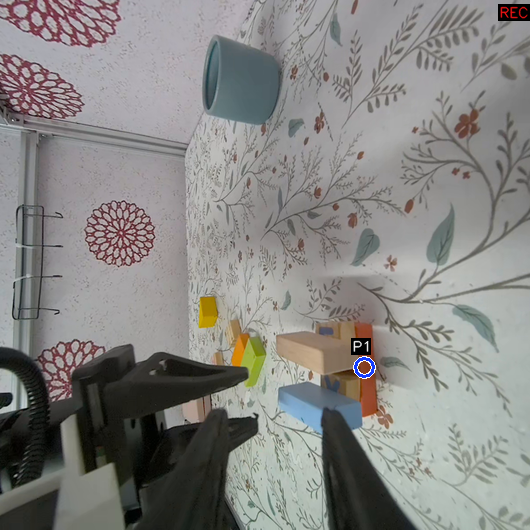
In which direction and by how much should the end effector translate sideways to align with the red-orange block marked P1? right by 0.067 m
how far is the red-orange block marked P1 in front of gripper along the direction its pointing ~0.095 m
